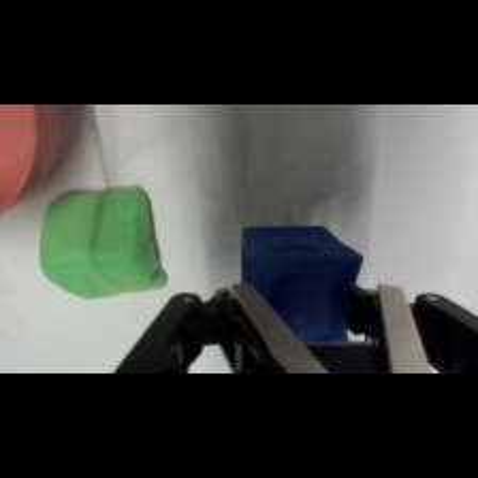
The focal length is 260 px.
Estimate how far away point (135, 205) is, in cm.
20.0
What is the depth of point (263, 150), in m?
0.21
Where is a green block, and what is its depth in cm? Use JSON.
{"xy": [97, 244], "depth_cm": 19.1}
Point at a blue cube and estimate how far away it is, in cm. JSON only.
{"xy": [310, 278], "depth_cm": 12.9}
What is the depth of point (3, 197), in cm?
19.9
